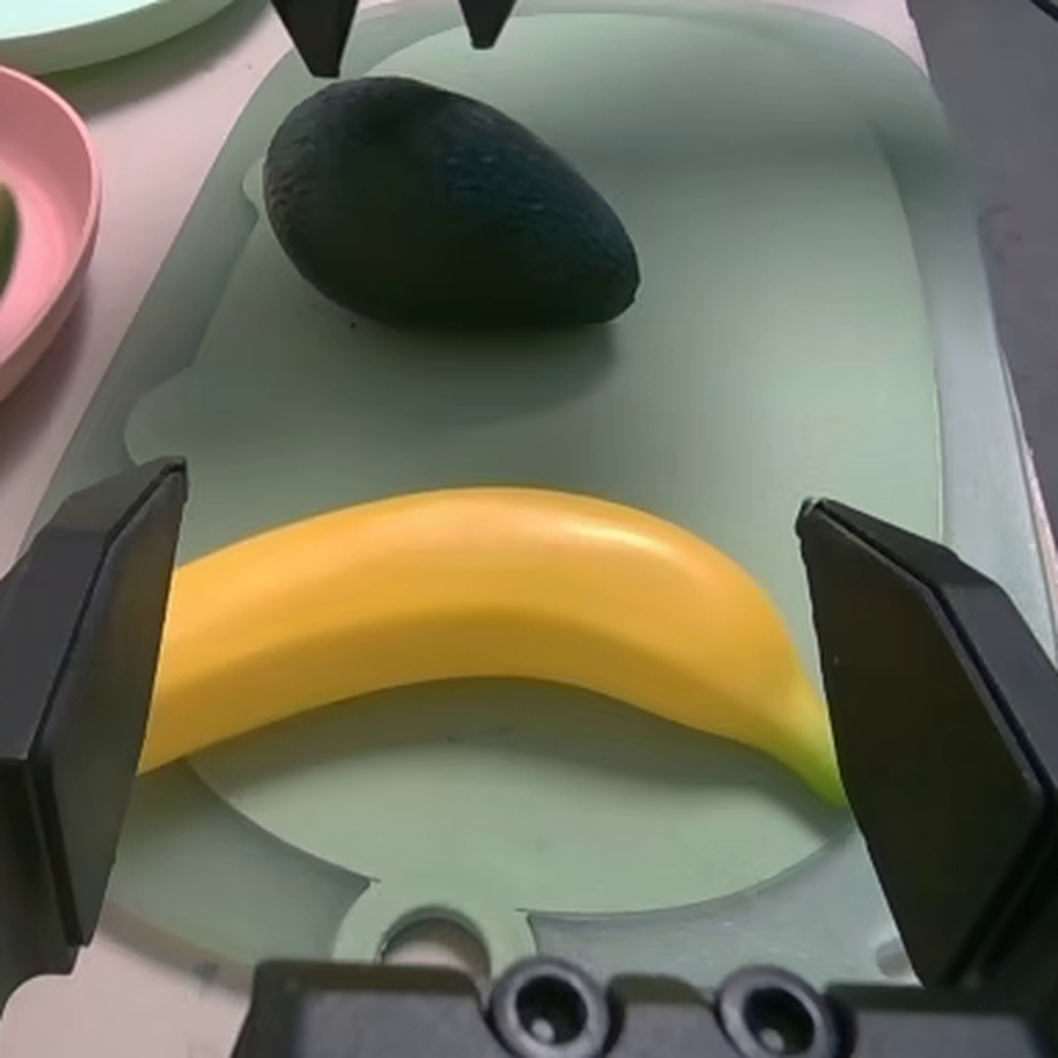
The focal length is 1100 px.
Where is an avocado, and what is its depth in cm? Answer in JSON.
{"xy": [424, 208], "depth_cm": 25.4}
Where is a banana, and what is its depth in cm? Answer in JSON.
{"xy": [598, 595], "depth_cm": 19.6}
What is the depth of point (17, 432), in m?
0.278
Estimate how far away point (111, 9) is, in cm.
39.8
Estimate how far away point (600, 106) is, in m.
0.343
